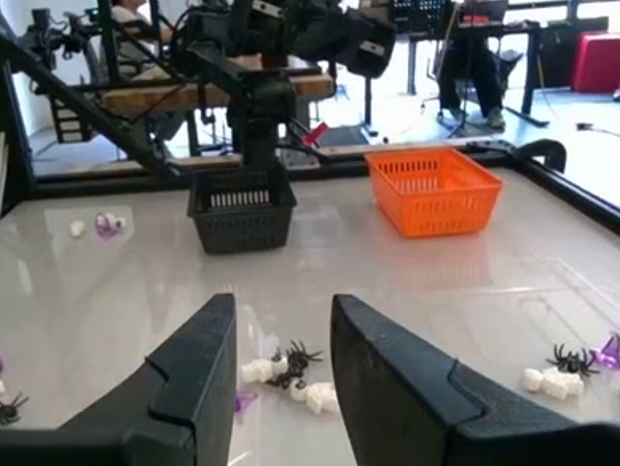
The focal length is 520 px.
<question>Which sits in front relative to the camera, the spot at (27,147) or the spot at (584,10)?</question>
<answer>The spot at (27,147).</answer>
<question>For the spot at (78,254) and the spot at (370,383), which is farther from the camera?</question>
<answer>The spot at (78,254).</answer>
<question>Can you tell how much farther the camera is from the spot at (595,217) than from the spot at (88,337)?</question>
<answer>19.8cm.</answer>
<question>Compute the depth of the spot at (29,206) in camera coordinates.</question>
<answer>70.3cm.</answer>
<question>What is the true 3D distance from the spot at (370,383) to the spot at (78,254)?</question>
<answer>53.7cm.</answer>
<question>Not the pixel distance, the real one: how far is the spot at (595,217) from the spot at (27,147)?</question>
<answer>73.8cm.</answer>
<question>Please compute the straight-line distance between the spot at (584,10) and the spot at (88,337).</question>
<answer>400.2cm.</answer>
